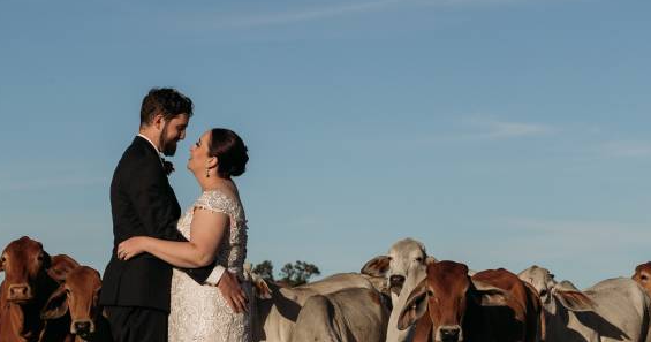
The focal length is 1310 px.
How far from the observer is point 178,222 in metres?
8.31

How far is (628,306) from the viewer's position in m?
14.1

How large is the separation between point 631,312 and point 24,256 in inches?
250

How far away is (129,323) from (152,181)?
0.92 meters

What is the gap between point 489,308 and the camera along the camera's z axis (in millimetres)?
11752

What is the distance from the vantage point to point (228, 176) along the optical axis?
847cm

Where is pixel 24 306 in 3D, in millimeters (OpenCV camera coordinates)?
(-2969, 1340, 12669)

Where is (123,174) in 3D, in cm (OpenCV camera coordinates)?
(-128, 2, 823)

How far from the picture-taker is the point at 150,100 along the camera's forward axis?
8.39 metres

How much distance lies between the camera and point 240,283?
27.7 ft

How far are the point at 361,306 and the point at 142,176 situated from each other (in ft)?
23.6

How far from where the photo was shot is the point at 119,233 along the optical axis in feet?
27.2

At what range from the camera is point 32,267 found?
12668mm

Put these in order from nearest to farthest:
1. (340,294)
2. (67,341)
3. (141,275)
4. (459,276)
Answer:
(141,275) → (459,276) → (67,341) → (340,294)

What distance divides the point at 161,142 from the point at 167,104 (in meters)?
0.25

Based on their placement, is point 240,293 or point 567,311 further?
point 567,311

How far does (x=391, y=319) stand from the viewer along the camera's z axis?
44.5ft

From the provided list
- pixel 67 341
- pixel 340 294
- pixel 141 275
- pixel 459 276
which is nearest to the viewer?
pixel 141 275

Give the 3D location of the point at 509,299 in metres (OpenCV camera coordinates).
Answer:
(1.58, 1.12, 11.40)

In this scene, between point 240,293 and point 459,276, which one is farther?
point 459,276

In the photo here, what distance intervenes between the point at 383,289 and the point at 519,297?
276 centimetres

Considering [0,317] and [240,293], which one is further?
[0,317]

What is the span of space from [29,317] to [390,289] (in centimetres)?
363
